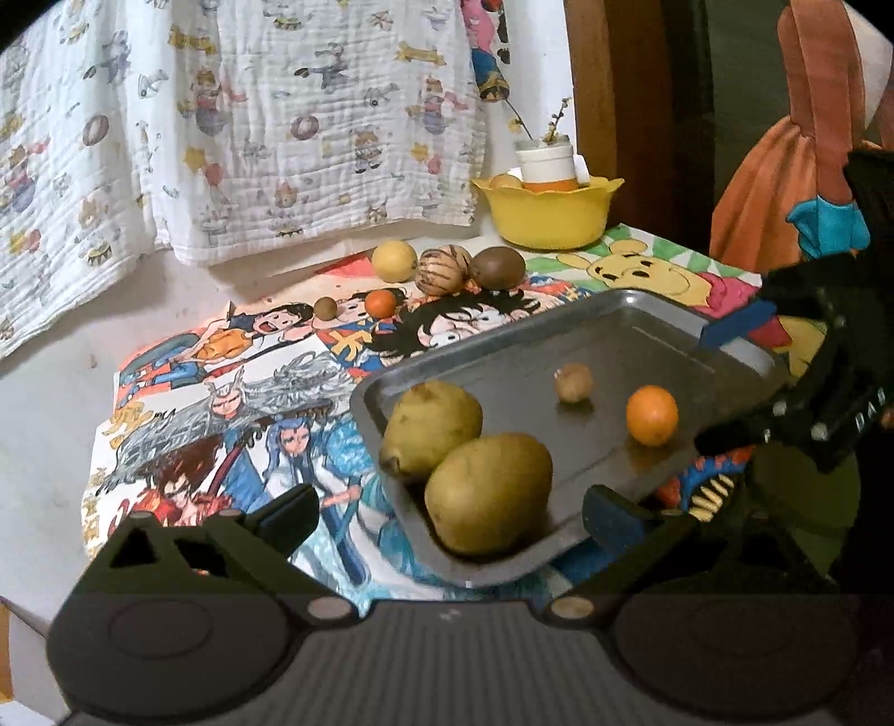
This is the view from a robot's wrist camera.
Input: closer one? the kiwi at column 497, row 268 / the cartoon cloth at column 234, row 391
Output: The cartoon cloth.
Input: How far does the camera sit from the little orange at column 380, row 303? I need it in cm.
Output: Around 42.1 centimeters.
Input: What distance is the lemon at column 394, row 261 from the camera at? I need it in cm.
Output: Around 49.1 centimeters.
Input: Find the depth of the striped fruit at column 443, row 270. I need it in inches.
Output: Around 17.3 inches.
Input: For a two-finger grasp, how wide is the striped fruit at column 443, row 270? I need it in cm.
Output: Around 5.1 centimeters.
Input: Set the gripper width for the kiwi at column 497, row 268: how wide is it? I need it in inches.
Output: Around 2.6 inches.
